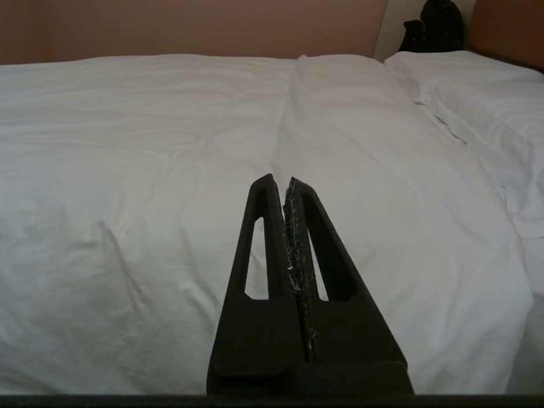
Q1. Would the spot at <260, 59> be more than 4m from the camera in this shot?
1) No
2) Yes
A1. 1

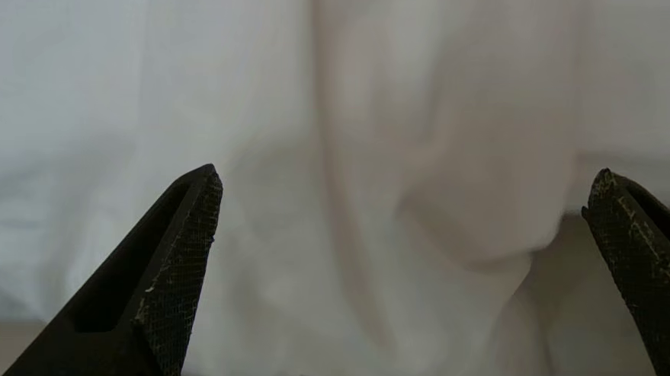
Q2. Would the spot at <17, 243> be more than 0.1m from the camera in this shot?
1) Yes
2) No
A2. 1

